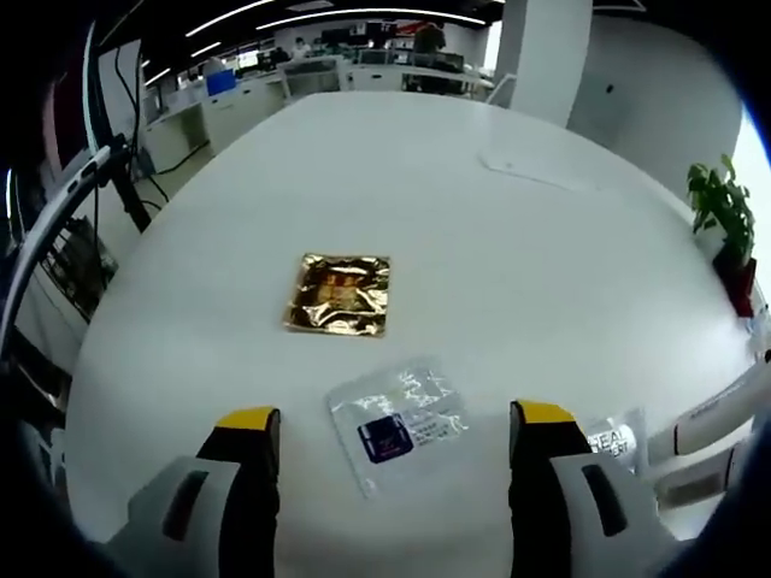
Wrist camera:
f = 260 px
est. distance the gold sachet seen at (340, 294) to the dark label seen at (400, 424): 9.0 cm
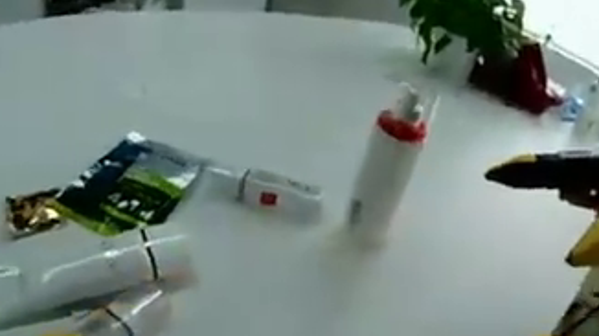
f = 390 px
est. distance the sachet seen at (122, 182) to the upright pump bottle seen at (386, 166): 26.6 cm
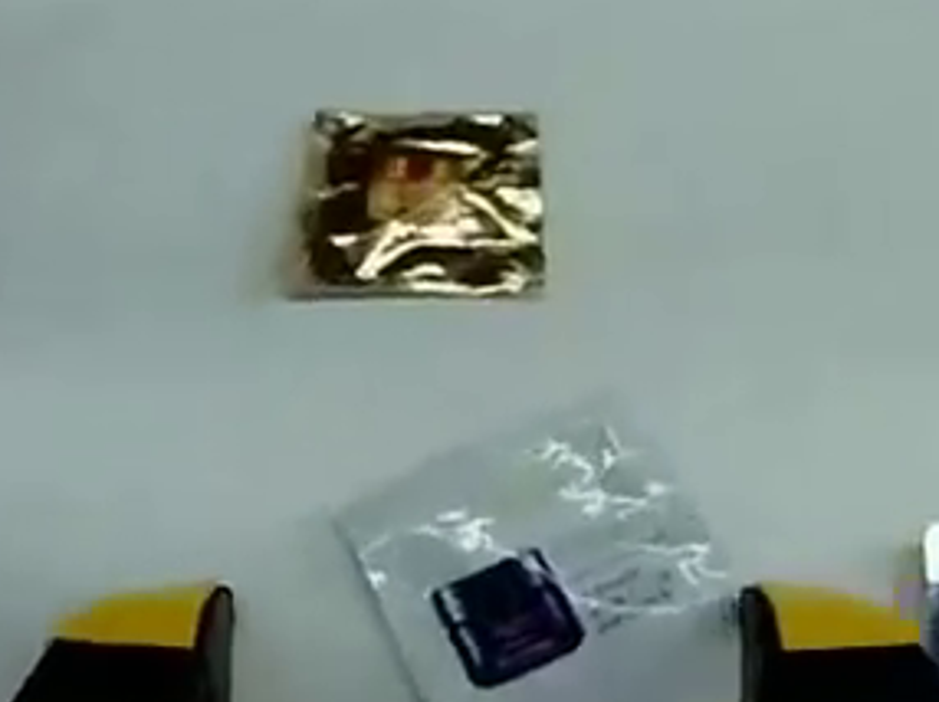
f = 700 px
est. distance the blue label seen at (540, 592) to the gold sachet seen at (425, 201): 10.0 cm
